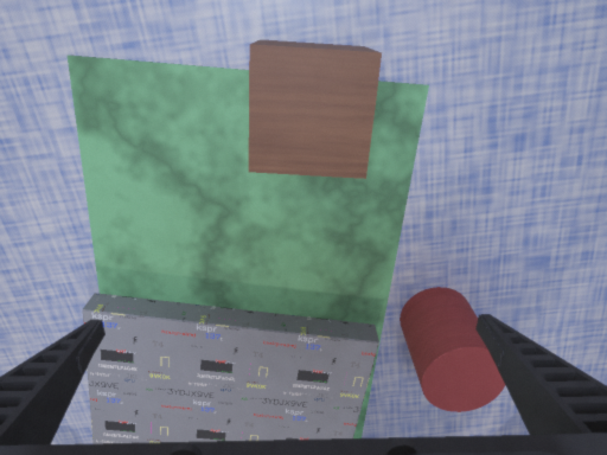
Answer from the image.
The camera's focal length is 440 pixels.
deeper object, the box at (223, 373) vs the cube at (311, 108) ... box
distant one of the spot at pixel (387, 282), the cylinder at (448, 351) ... spot at pixel (387, 282)
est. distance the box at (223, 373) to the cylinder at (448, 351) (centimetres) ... 15.7
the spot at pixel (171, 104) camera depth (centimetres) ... 25.6
